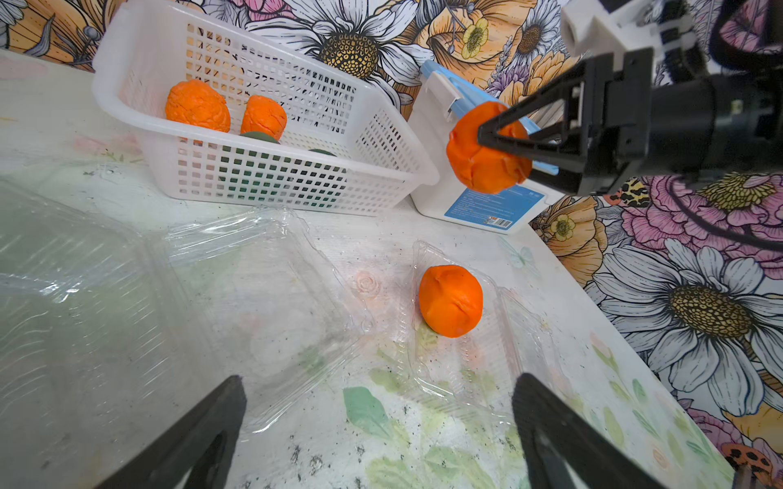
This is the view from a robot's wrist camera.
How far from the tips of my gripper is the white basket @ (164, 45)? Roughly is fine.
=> It measures 17 in.
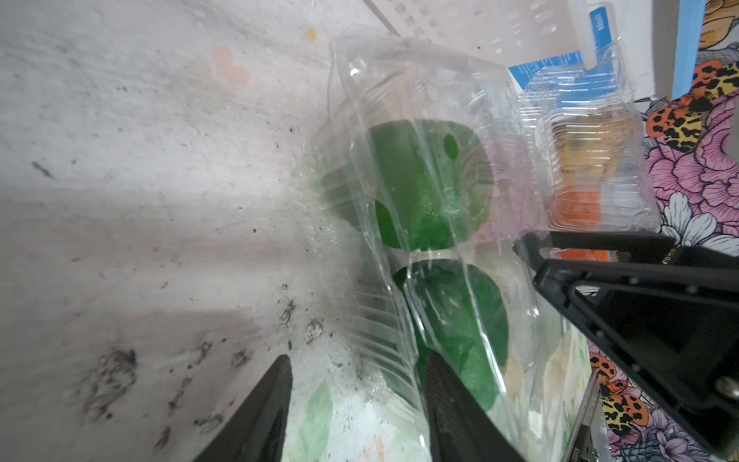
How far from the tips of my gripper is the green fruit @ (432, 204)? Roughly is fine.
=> It measures 3 in.
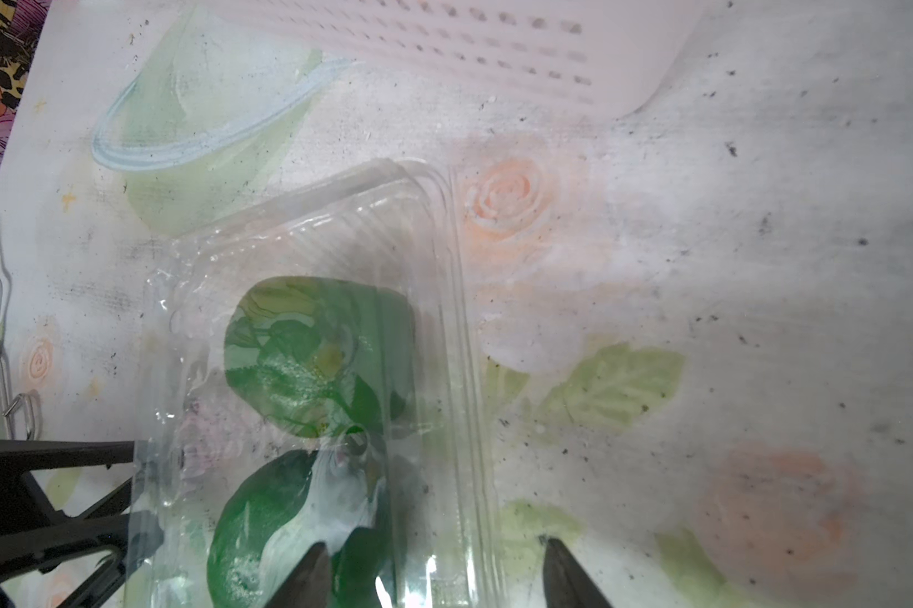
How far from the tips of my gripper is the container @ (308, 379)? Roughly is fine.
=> It measures 3 in.
